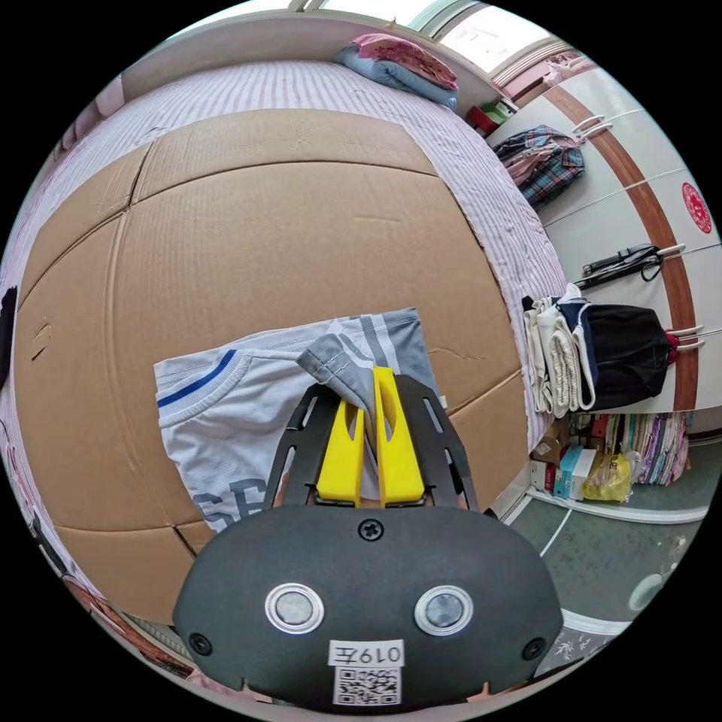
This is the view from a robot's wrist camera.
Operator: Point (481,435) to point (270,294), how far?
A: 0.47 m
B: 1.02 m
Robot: A
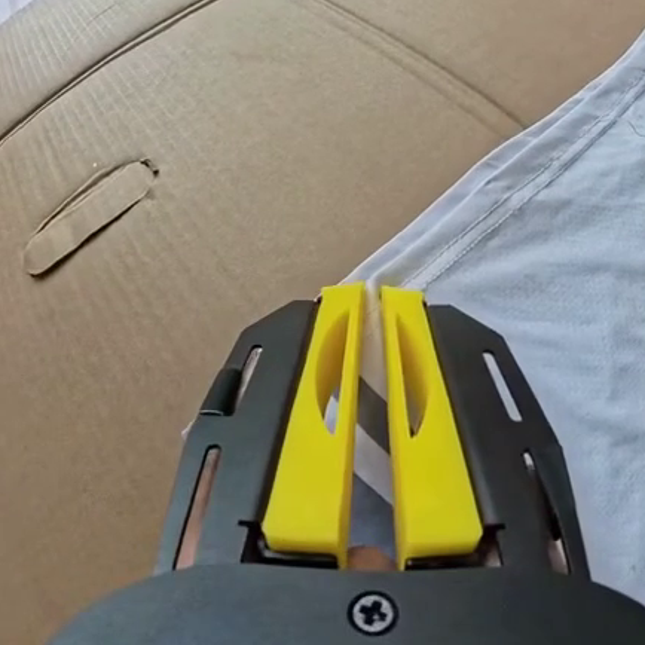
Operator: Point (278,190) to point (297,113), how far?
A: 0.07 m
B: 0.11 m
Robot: A
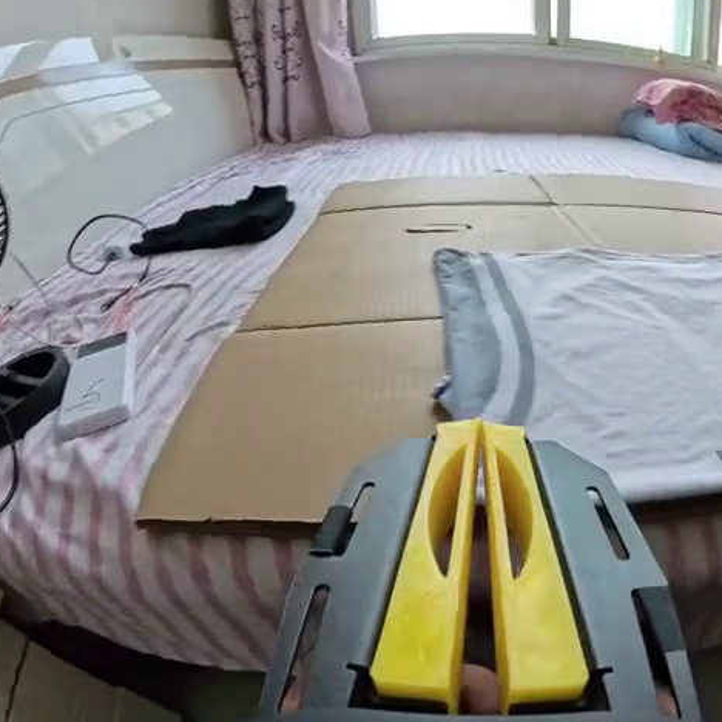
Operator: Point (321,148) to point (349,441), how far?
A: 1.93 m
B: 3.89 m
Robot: A
